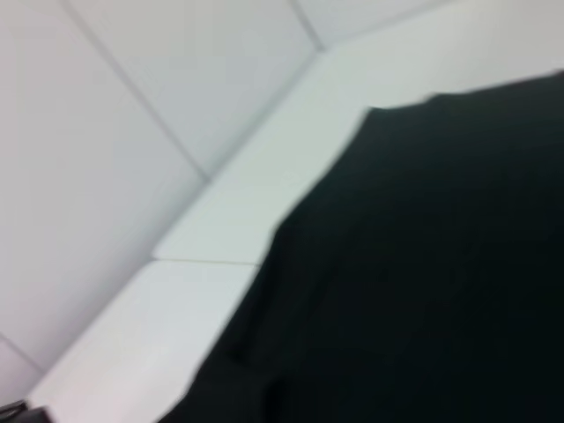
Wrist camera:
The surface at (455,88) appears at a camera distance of 0.69 m.
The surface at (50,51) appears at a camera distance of 0.76 m.
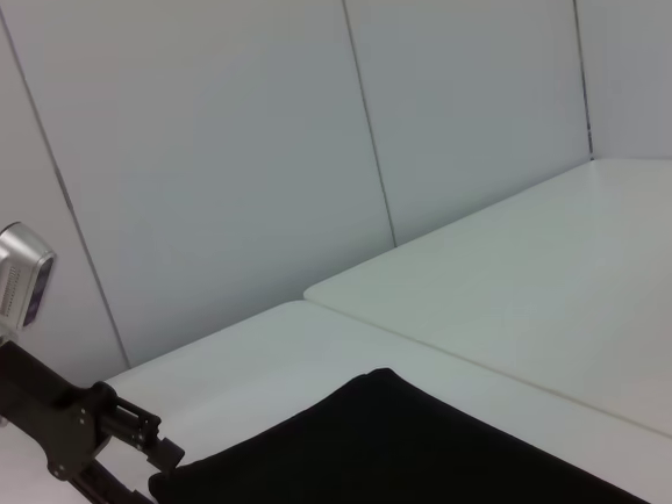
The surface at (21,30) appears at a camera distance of 0.73 m.
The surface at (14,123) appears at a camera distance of 0.74 m.
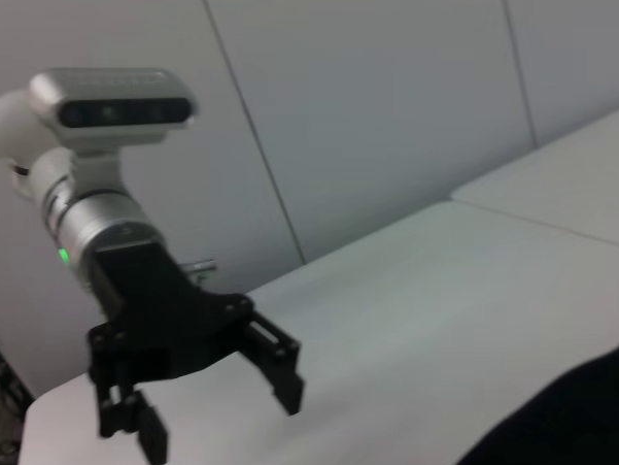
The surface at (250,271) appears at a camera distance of 0.89 m.
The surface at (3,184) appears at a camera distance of 0.75 m.
